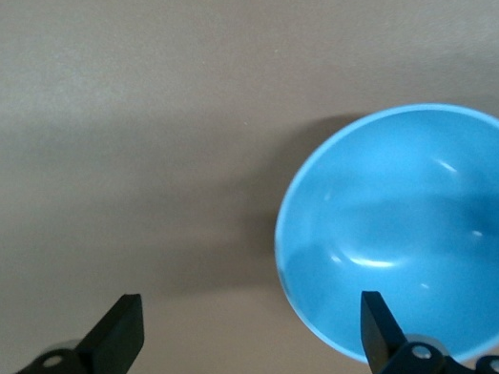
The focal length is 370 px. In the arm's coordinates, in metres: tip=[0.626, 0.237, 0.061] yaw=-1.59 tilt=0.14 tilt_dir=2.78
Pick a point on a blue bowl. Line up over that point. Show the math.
Blue bowl: at (427, 204)
Spot straight below the gripper: (265, 236)
Error right in the image ≈ 0.098 m
Error up in the image ≈ 0.022 m
Image right, in the arm's axes = (cos(yaw), sin(yaw)) = (cos(-1.59), sin(-1.59)) = (-0.019, -1.000)
Image up, in the arm's axes = (-sin(yaw), cos(yaw)) = (1.000, -0.019)
Move = error right · image right + error up · image up = 0.098 · (-0.019, -1.000) + 0.022 · (1.000, -0.019) = (0.020, -0.098) m
Target = tip + move = (0.626, 0.237) + (0.020, -0.098) = (0.646, 0.139) m
Distance to move = √(0.020² + (-0.098)²) = 0.100 m
Already lined up (within 0.02 m)? 0.100 ≥ 0.02, so no
